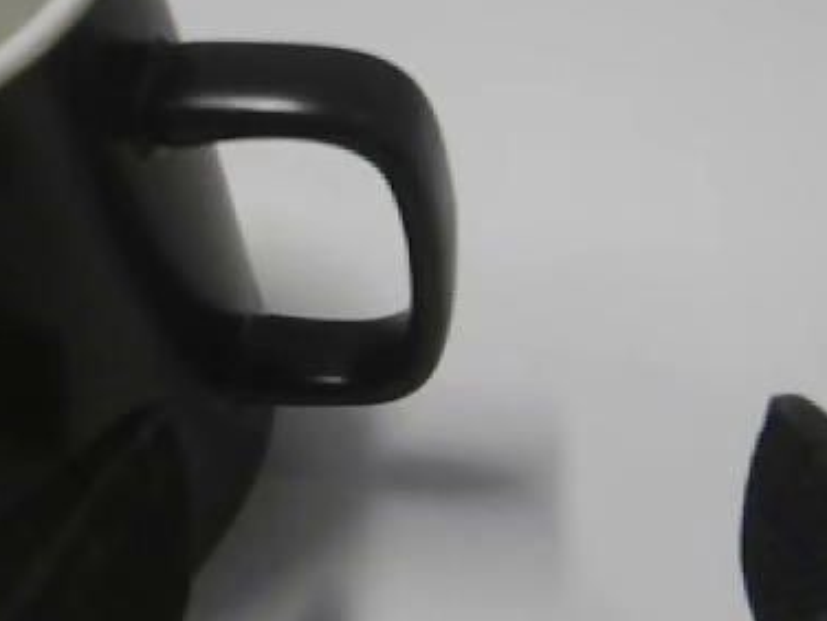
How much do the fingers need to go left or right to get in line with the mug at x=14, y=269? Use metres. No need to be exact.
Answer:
From here, 0.04 metres to the left.
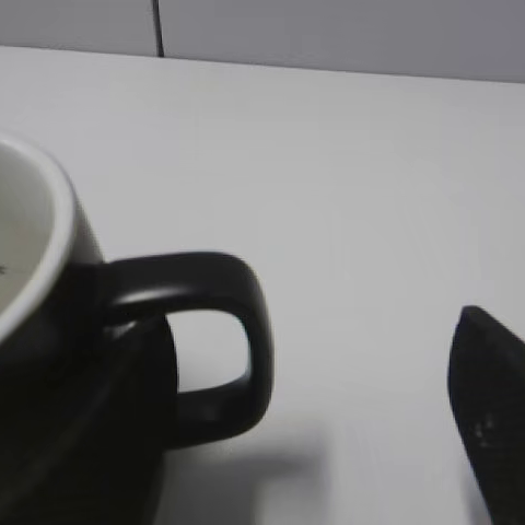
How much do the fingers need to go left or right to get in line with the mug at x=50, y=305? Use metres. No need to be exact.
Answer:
From here, 0.04 metres to the left.
